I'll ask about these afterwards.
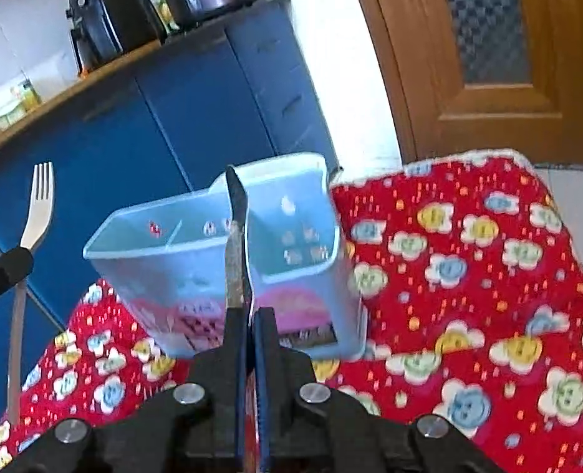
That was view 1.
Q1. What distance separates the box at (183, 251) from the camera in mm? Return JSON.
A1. {"estimate_mm": 231}

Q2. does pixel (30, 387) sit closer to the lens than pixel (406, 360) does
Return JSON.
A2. {"estimate": false}

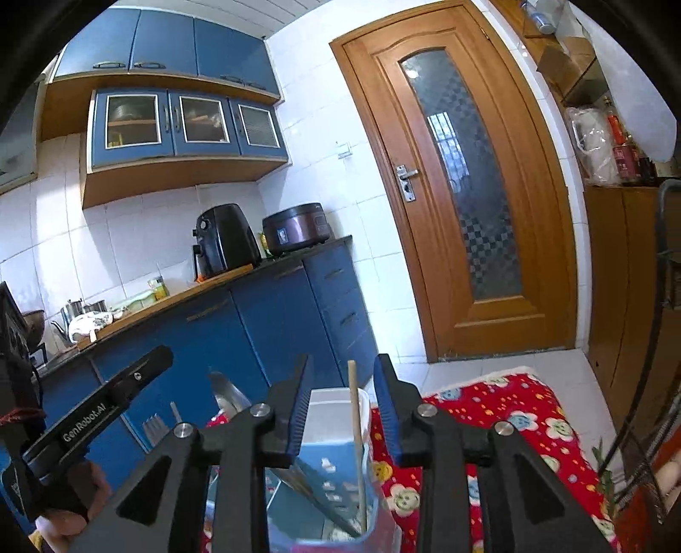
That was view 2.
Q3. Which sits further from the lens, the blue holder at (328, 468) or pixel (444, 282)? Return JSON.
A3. {"estimate": "pixel (444, 282)"}

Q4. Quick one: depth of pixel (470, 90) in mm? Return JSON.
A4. {"estimate_mm": 808}

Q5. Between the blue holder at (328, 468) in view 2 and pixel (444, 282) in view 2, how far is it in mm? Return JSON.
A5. {"estimate_mm": 1195}

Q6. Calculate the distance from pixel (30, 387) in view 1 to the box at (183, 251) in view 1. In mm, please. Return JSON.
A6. {"estimate_mm": 309}

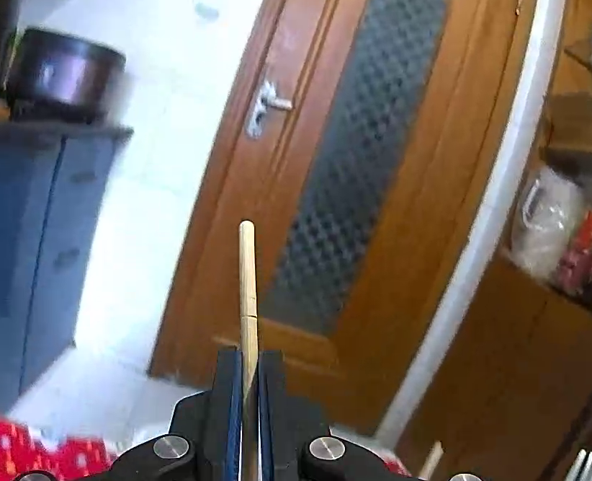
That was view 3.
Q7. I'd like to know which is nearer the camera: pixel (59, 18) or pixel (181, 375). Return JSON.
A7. {"estimate": "pixel (59, 18)"}

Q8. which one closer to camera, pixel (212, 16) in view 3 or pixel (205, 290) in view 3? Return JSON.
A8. {"estimate": "pixel (212, 16) in view 3"}

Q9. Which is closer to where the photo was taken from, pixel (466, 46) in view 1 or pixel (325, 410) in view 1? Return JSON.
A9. {"estimate": "pixel (325, 410) in view 1"}

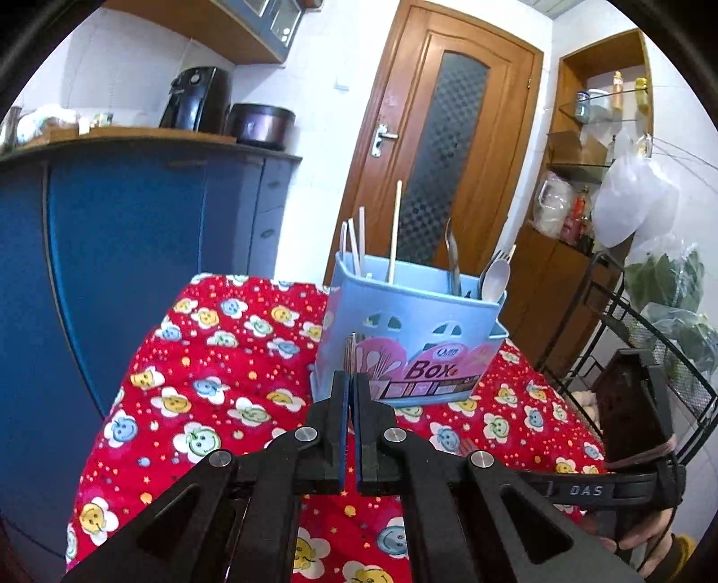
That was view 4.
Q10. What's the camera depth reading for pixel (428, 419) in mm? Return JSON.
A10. {"estimate_mm": 255}

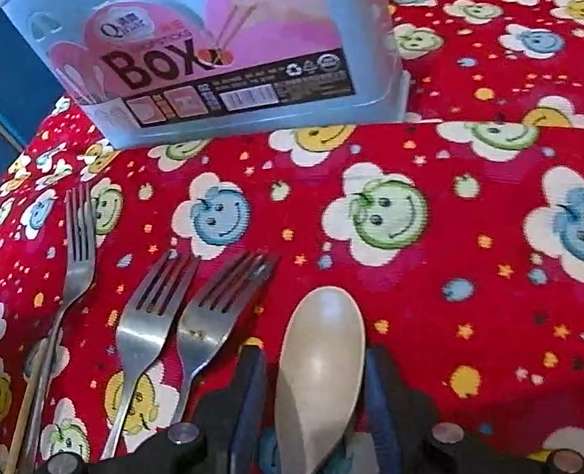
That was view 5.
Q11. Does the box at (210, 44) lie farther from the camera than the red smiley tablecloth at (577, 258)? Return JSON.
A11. {"estimate": true}

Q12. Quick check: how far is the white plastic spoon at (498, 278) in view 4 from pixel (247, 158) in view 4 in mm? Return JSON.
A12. {"estimate_mm": 847}

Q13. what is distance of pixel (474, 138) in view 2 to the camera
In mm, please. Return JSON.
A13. {"estimate_mm": 908}

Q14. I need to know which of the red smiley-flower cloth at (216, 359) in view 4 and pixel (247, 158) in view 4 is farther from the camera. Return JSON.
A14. {"estimate": "pixel (247, 158) in view 4"}

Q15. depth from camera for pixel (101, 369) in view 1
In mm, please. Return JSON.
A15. {"estimate_mm": 346}

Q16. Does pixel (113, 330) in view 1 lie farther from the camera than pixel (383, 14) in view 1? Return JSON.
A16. {"estimate": false}

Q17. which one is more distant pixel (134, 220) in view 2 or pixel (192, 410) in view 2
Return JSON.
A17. {"estimate": "pixel (134, 220) in view 2"}

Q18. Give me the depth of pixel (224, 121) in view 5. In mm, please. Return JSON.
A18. {"estimate_mm": 197}

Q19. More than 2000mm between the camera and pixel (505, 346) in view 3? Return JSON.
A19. {"estimate": false}

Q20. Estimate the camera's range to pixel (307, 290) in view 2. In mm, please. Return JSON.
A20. {"estimate_mm": 1057}

